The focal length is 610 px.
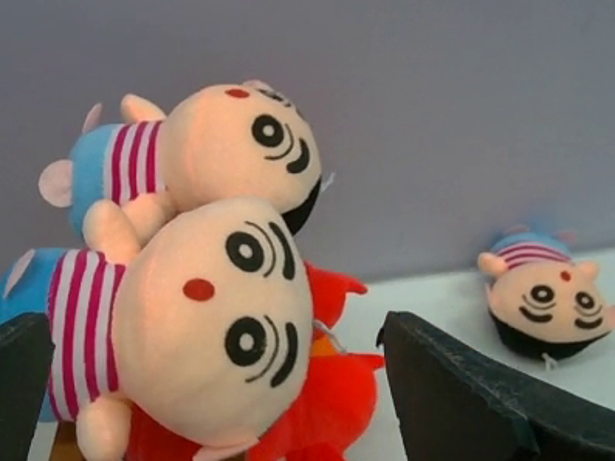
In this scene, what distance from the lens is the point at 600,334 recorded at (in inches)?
25.79

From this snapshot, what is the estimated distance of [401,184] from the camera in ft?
2.204

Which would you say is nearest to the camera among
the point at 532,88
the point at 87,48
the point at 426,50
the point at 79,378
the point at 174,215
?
the point at 79,378

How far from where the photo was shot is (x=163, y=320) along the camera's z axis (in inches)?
10.07

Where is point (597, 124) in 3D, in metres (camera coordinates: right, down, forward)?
(0.299, -0.109, 0.669)

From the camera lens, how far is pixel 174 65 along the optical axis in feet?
1.671

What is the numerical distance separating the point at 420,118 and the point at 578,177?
229 millimetres

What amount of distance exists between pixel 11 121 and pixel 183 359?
35.7 centimetres

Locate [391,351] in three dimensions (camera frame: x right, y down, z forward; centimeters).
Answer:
(2.0, 2.9, 14.7)

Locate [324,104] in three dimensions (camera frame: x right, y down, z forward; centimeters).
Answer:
(1.4, -11.7, 57.3)

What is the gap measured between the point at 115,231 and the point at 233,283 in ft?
0.254

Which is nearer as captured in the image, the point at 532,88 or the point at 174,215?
the point at 174,215

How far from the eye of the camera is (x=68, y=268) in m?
0.288

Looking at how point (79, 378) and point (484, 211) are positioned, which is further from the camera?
point (484, 211)

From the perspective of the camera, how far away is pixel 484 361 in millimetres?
110

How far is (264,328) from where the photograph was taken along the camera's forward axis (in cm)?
27.4

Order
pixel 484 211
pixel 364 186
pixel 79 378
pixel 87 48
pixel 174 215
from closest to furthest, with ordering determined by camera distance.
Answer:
pixel 79 378
pixel 174 215
pixel 87 48
pixel 364 186
pixel 484 211

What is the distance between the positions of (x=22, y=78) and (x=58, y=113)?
0.042 meters

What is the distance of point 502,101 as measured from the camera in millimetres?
618

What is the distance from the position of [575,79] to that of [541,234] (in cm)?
21.1

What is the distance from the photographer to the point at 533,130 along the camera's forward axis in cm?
65.5

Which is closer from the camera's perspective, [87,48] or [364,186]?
[87,48]

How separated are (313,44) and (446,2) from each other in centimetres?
11.5
